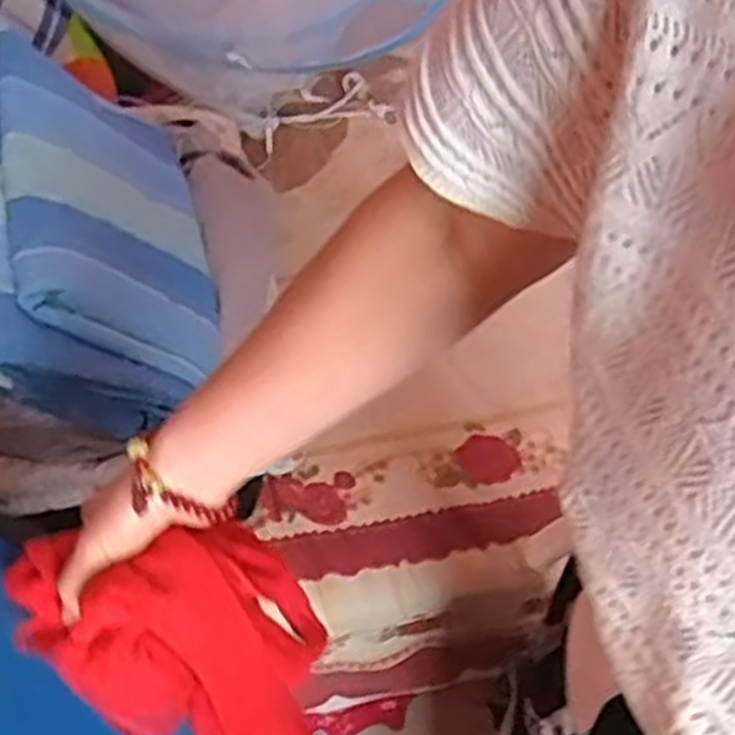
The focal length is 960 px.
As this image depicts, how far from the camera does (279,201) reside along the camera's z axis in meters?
1.216

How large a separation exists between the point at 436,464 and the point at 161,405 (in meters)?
0.304

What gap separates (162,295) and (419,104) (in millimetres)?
596

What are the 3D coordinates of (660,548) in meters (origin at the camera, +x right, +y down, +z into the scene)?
(0.092, 0.057, 0.300)

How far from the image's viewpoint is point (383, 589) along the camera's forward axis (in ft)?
3.154

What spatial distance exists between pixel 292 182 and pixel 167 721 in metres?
0.853

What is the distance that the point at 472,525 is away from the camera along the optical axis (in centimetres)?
98.3

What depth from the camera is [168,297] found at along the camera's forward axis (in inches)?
36.22

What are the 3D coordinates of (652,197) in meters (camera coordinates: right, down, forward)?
(0.082, -0.049, 0.278)

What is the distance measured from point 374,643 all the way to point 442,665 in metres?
0.140

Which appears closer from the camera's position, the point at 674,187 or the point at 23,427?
the point at 674,187

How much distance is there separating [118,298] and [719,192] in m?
0.683

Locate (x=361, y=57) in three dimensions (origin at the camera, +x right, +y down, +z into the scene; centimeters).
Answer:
(-0.8, -45.2, 140.9)

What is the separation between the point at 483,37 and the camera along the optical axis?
317 millimetres

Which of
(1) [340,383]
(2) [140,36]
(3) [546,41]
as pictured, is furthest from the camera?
(2) [140,36]

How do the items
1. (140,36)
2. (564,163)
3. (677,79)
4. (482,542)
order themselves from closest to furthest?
(677,79) → (564,163) → (482,542) → (140,36)

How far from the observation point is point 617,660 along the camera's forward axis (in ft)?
1.121

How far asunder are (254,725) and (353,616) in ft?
1.226

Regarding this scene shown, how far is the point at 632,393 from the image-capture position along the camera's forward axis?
308mm

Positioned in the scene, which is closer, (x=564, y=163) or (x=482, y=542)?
(x=564, y=163)

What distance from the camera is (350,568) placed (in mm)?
963

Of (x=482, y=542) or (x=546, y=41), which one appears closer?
(x=546, y=41)

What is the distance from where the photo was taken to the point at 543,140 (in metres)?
0.326
